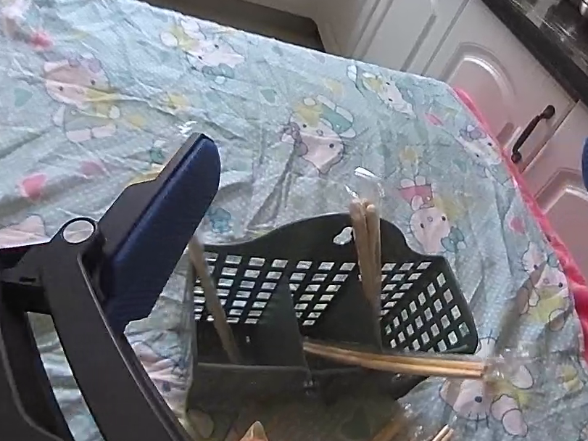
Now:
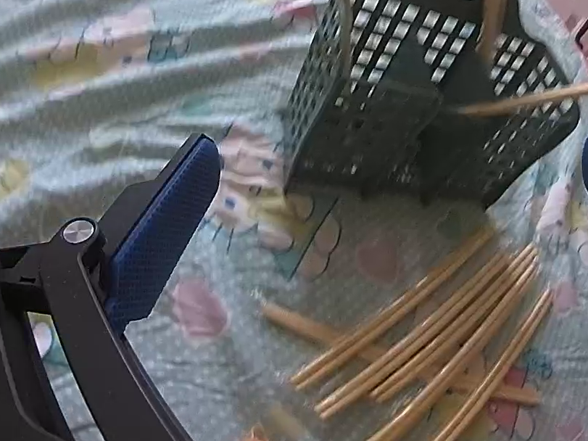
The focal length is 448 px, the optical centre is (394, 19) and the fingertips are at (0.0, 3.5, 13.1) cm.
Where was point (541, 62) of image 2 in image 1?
[439, 274]
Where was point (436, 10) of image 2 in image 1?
[306, 260]
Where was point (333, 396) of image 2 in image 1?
out of view
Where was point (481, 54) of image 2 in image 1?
[363, 292]
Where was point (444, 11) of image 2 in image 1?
[316, 259]
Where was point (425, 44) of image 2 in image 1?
[299, 288]
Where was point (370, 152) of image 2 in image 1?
[263, 380]
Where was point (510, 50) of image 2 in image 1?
[402, 270]
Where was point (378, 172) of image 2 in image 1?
[276, 390]
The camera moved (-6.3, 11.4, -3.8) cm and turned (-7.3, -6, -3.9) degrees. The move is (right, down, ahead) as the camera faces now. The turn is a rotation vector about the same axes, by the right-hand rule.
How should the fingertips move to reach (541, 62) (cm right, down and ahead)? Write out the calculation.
Match in image 1: (439, 274)
Lens distortion: too large to triangulate
Estimated depth: about 33.3 cm
Right of the camera: about 11.4 cm
Down from the camera: about 3.3 cm
Offset = (right, down, depth) - fingertips = (11.4, 3.3, 33.3) - (0.0, 3.5, 13.1) = (11.4, -0.2, 20.2) cm
Between the fingers? no
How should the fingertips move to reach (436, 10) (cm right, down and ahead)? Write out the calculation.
Match in image 1: (306, 260)
Lens distortion: too large to triangulate
Estimated depth: about 29.5 cm
Right of the camera = (x - centre x) * depth / focal length = (436 - 394) * 29.5 / 448 = 2.8 cm
Down from the camera = (y - centre y) * depth / focal length = (10 - 19) * 29.5 / 448 = -0.6 cm
Offset = (right, down, depth) - fingertips = (2.8, -0.6, 29.5) - (0.0, 3.5, 13.1) = (2.8, -4.1, 16.4) cm
Between the fingers? no
